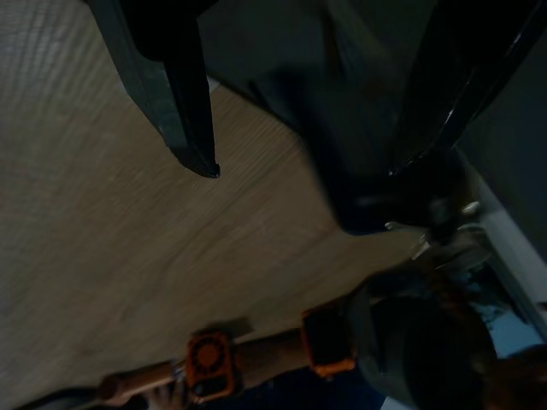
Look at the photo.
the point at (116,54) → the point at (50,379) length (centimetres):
58.3
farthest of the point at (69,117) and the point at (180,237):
point at (180,237)
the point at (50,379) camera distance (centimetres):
48.9
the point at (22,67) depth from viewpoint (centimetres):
13.9
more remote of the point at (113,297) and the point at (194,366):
point at (194,366)
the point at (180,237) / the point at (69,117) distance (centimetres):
13.1
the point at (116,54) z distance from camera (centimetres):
6.4
